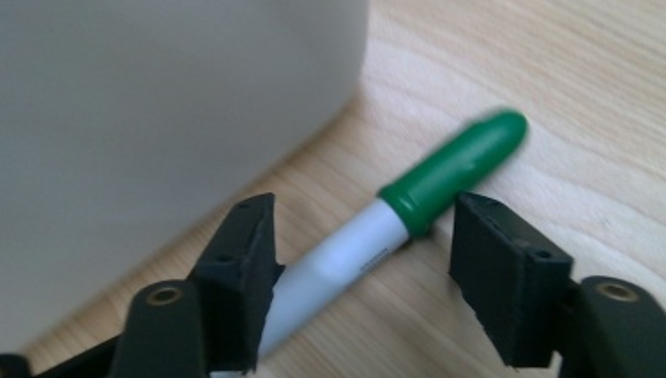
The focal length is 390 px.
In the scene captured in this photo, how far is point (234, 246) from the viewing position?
70mm

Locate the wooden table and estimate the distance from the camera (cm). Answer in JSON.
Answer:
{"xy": [578, 98], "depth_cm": 12.1}

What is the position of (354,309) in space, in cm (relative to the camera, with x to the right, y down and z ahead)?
(0.6, 3.4, 10.8)

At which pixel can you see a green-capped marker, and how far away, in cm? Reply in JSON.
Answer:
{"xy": [382, 239], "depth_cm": 10.2}

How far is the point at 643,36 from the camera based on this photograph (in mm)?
126

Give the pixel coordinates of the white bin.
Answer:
(136,89)

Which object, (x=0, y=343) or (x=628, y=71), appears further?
(x=628, y=71)

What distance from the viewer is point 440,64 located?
12.9 centimetres

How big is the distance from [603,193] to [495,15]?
6.9 cm

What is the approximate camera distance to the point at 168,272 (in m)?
0.115

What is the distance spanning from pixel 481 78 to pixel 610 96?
40 mm

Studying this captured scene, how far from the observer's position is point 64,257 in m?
0.080

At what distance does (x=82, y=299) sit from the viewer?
0.097m

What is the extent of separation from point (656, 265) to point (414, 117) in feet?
0.260

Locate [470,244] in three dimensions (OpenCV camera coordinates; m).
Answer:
(0.030, 0.012, 0.083)

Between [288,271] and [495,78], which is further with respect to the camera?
[495,78]

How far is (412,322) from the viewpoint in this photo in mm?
106

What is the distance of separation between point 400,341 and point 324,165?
5.6 centimetres

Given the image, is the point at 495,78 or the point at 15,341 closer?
the point at 15,341

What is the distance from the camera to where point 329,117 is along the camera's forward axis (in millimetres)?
108
